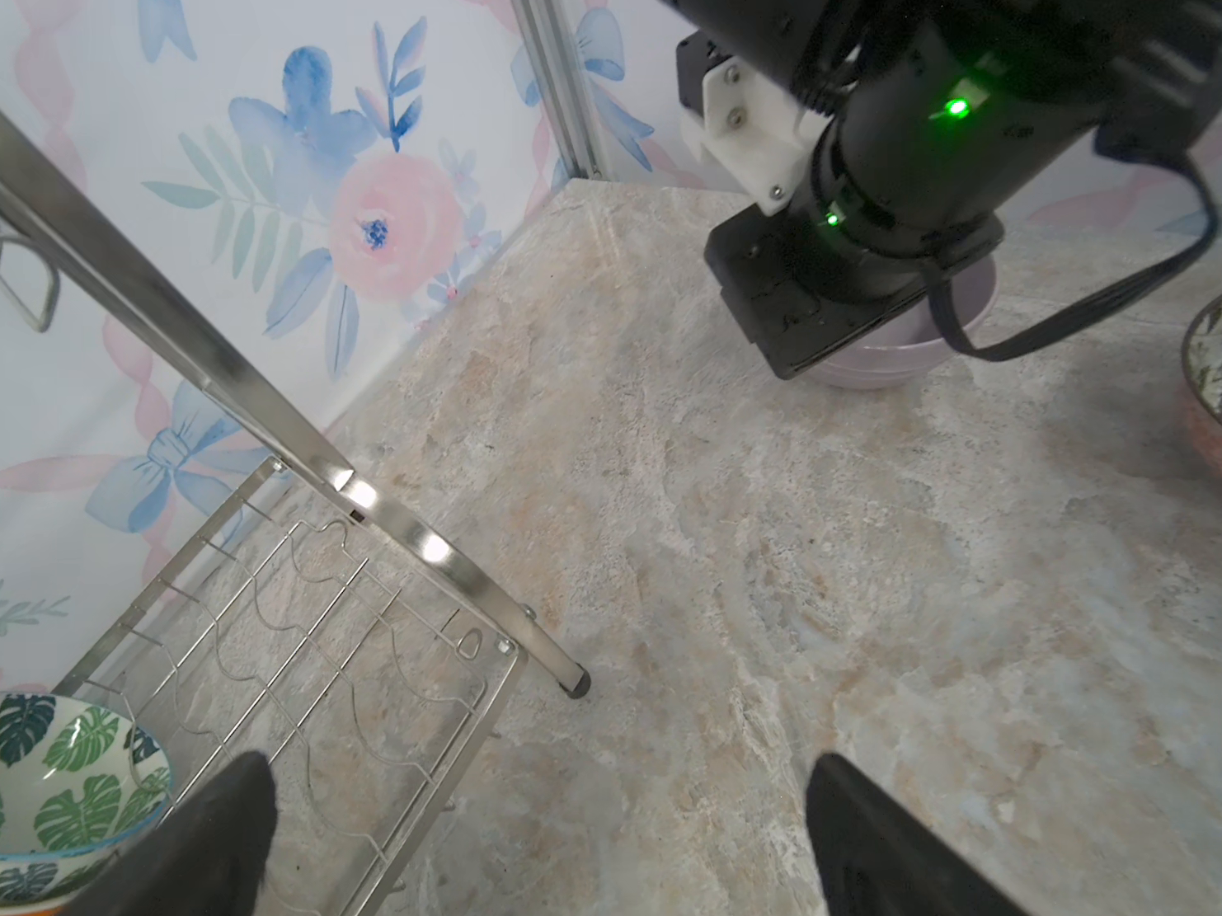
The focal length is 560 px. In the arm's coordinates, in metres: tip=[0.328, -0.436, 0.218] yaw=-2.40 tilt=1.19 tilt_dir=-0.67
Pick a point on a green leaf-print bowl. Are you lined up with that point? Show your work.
Green leaf-print bowl: pixel (16, 779)
Spot straight below the gripper: (715, 889)
Gap right in the image ≈ -0.360 m
Gap up in the image ≈ 0.053 m
Image right, in the arm's axes = (cos(yaw), sin(yaw)) = (cos(-2.40), sin(-2.40)) = (-0.737, -0.675)
Image up, in the arm's axes = (-sin(yaw), cos(yaw)) = (0.675, -0.737)
Move = gap right * image right + gap up * image up = -0.360 * (-0.737, -0.675) + 0.053 * (0.675, -0.737) = (0.301, 0.204) m
New position = tip + move = (0.328, -0.436) + (0.301, 0.204) = (0.629, -0.232) m
Length of the move = sqrt(0.301^2 + 0.204^2) = 0.364 m
Lined up (within 0.02 m)? 0.364 >= 0.02, so no
